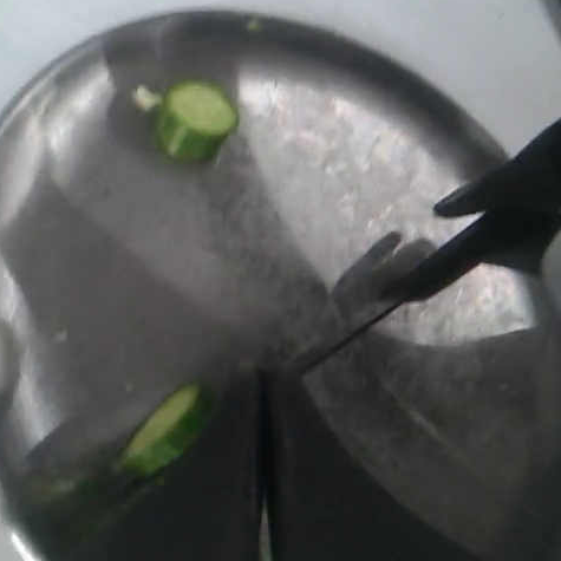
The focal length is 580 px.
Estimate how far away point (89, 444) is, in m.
0.16
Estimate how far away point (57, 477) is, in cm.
15.7
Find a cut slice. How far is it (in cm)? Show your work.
Pixel: (176, 424)
Opposite edges: (132, 469), (207, 394)
Size in pixels = √((207 - 132)² + (469 - 394)²) = 106 px
Actual size ≈ 3.0 cm
Depth = focal length · actual size / size in pixels = 580 · 3.0 / 106 = 16.4 cm
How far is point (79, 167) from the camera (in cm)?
20.0
